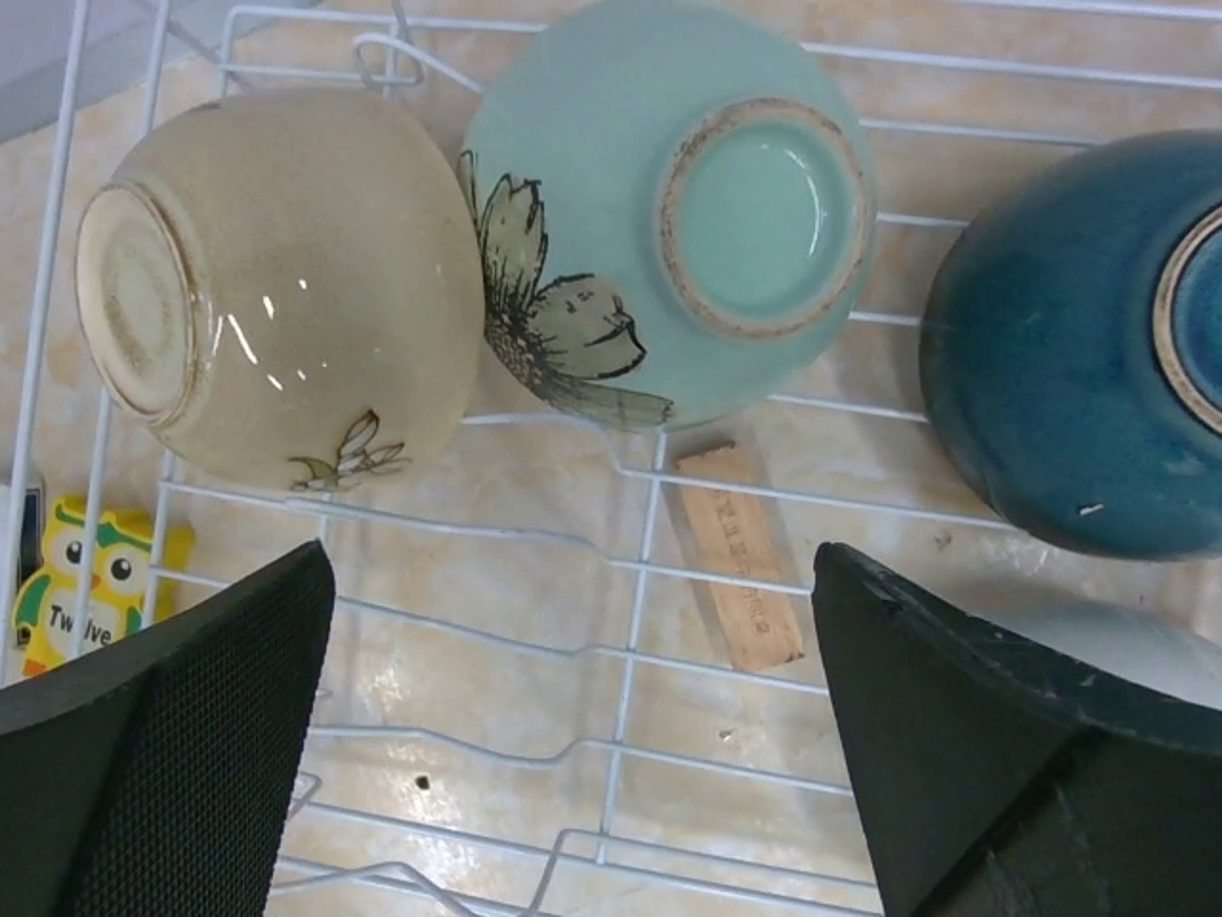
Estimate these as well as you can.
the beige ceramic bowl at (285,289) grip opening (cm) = 11
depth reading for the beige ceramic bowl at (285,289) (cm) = 19
